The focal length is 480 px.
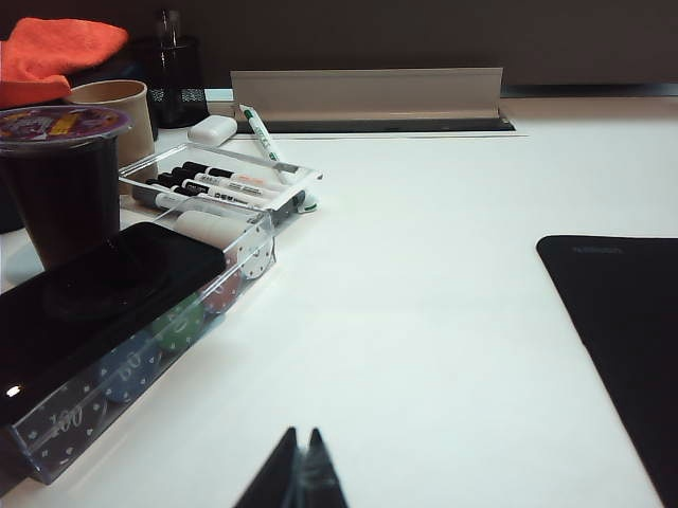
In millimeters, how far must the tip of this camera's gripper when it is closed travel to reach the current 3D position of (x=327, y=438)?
156

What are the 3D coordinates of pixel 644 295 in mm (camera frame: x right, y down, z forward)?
(199, 27, 324)

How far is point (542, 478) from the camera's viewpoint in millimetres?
223

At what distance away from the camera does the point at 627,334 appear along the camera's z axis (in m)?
0.294

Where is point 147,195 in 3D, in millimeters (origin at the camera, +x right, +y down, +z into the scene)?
(-175, -53, 423)

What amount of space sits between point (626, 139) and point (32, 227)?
59.7cm

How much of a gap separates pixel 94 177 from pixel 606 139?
1.765ft

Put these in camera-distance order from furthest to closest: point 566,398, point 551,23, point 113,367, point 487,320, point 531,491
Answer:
point 551,23 → point 487,320 → point 566,398 → point 113,367 → point 531,491

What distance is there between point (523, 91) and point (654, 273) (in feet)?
1.502

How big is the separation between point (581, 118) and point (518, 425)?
512mm

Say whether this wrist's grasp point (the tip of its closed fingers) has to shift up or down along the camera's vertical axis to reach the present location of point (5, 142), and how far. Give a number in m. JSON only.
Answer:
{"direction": "up", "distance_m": 0.101}

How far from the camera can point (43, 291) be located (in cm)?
25.2

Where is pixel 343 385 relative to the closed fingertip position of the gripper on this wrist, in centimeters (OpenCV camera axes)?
(0.7, 3.5, 17.5)

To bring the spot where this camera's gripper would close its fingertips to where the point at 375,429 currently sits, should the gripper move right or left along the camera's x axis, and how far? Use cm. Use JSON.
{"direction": "right", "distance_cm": 2.3}

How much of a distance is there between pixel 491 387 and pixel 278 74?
516 mm

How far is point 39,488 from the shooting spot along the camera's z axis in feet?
0.724

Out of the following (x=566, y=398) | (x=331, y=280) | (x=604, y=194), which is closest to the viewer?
(x=566, y=398)

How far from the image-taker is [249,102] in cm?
65.8

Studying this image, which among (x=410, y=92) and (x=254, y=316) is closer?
(x=254, y=316)

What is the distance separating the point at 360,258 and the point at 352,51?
1.298 feet

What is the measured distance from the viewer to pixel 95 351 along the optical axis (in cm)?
22.4

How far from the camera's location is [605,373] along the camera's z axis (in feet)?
0.890

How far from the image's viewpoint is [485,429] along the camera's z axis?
0.245m

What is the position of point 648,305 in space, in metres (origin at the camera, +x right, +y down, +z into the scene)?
(0.197, 0.033, 0.316)

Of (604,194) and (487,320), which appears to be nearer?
(487,320)

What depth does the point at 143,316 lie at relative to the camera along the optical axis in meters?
0.244

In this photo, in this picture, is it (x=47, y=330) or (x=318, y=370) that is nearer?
(x=47, y=330)
